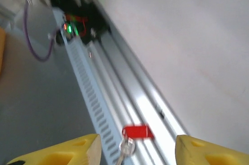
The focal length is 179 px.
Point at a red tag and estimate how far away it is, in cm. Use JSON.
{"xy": [136, 132], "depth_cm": 26.2}
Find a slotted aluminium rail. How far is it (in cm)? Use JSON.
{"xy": [123, 84], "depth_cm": 31.0}
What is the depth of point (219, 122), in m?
0.221
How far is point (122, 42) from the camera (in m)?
0.343
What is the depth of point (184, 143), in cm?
7.8
